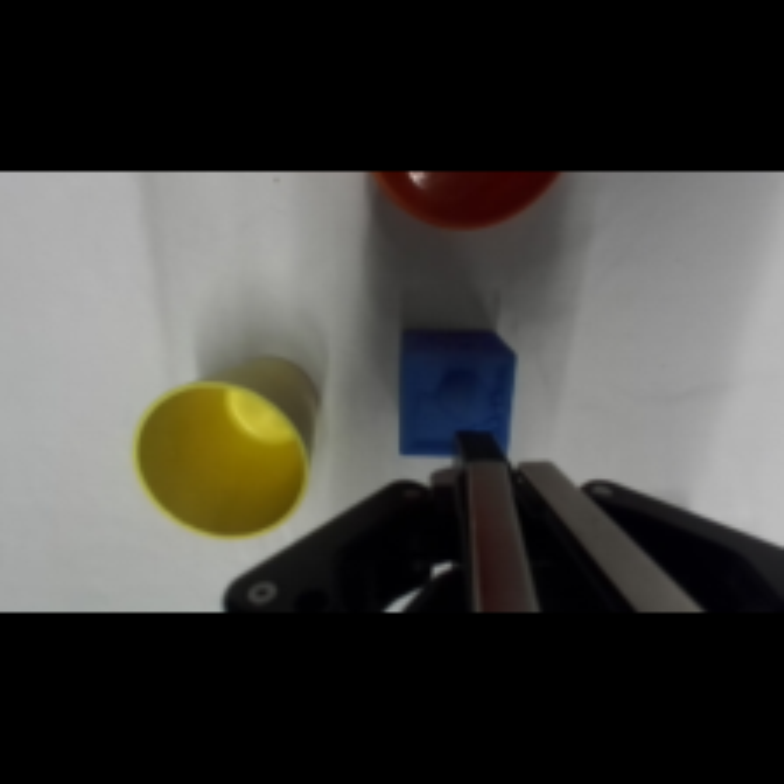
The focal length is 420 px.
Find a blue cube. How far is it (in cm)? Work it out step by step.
Pixel: (460, 390)
Edge pixels: (400, 393), (512, 393)
Size in the image = 512 - 400 = 112 px
Physical size ≈ 5.7 cm
Depth = focal length × physical size / size in the image = 420 × 5.7 / 112 = 21.4 cm
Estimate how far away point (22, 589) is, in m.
0.32
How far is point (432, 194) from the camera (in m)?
0.22
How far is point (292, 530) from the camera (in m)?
0.30
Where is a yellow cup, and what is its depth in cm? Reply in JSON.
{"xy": [225, 456], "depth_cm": 25.2}
